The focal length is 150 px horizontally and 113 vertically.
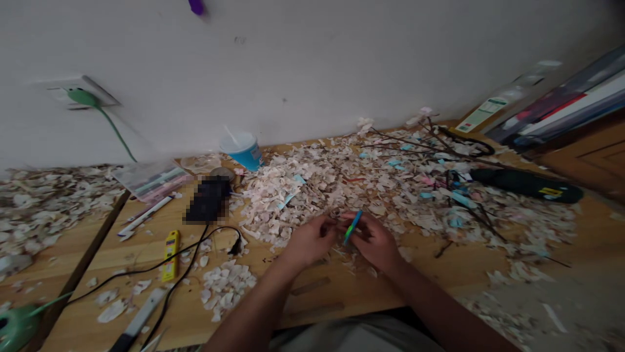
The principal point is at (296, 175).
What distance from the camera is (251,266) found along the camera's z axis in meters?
0.330

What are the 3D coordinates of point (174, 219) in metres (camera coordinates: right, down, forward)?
(-0.329, 0.158, 0.418)

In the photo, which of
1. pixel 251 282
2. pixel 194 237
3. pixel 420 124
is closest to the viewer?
pixel 251 282

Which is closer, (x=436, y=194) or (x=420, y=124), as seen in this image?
(x=436, y=194)

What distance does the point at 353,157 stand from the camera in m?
0.481

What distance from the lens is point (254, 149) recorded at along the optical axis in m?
0.394

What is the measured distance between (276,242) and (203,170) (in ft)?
1.199

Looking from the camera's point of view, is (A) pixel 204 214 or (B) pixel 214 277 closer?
(B) pixel 214 277

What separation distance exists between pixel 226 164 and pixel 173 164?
0.164 m

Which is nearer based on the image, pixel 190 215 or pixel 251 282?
pixel 251 282

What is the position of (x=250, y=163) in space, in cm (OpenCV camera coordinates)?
(-12.8, -4.5, 43.5)

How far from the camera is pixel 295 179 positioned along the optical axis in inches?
15.04

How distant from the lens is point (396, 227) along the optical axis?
1.147 ft

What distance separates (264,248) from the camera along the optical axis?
35.2cm

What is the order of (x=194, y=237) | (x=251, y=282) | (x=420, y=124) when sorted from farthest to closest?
(x=420, y=124) → (x=194, y=237) → (x=251, y=282)

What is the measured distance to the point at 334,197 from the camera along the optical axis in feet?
1.330

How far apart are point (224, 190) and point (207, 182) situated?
0.187ft

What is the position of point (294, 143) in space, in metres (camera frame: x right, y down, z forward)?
(-0.008, -0.155, 0.571)

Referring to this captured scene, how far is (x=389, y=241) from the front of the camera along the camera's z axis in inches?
10.47

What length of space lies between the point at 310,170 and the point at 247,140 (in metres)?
0.182

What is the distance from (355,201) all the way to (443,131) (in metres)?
0.486

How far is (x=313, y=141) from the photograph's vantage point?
0.572 m

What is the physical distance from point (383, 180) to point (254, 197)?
358 mm
